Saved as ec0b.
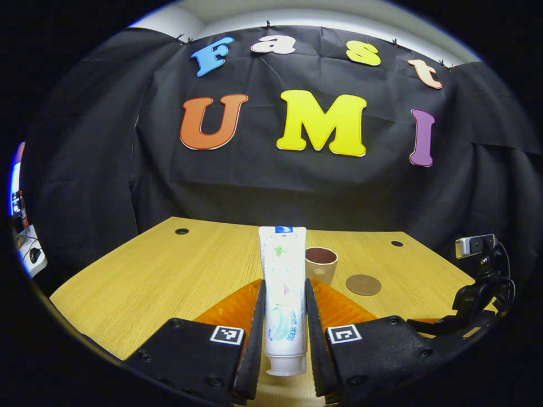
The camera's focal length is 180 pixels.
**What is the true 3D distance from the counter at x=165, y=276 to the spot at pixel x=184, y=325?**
33.4 centimeters

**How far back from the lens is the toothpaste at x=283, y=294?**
11.5 centimeters

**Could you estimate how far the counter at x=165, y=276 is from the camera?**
31.5 centimeters

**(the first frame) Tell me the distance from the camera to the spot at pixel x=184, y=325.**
6.3 centimeters

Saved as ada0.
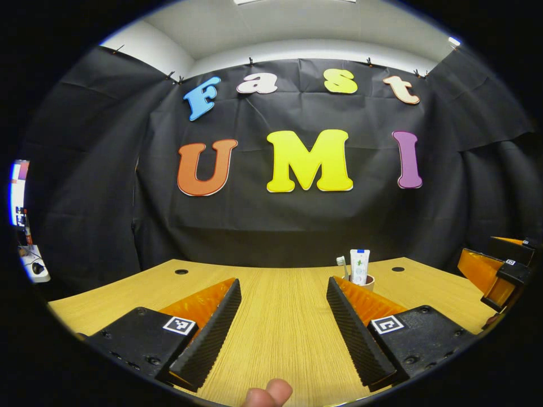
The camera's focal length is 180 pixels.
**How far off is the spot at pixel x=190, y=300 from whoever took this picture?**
9.4 centimeters

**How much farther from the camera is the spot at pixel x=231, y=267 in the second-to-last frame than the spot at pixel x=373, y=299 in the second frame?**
30.8 centimeters

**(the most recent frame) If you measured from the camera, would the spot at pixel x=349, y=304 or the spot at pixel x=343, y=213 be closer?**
The spot at pixel x=349, y=304

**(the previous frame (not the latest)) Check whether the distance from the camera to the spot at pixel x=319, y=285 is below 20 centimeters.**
Yes

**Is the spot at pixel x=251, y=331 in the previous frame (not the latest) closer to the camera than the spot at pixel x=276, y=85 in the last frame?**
Yes

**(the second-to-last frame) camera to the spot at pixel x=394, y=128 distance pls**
54.5 centimeters

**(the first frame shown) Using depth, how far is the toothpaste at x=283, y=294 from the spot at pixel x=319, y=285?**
3.1 centimeters

